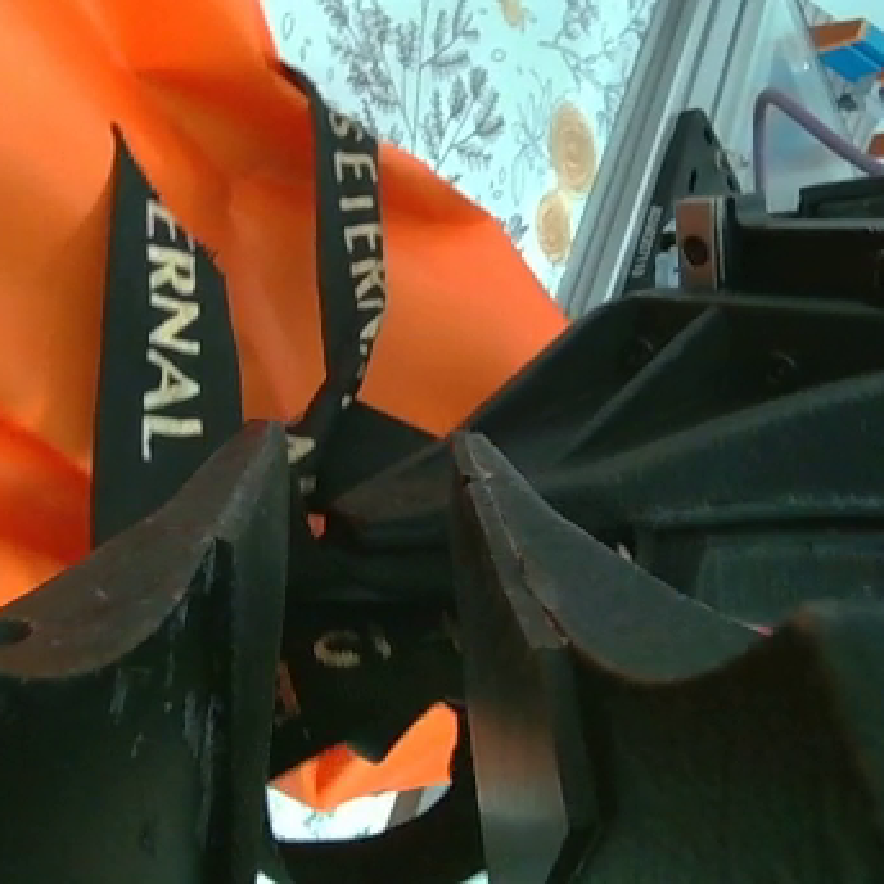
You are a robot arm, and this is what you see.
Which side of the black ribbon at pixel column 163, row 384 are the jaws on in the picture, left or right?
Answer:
Right
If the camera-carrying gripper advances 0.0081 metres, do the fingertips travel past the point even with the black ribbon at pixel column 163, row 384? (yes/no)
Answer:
No
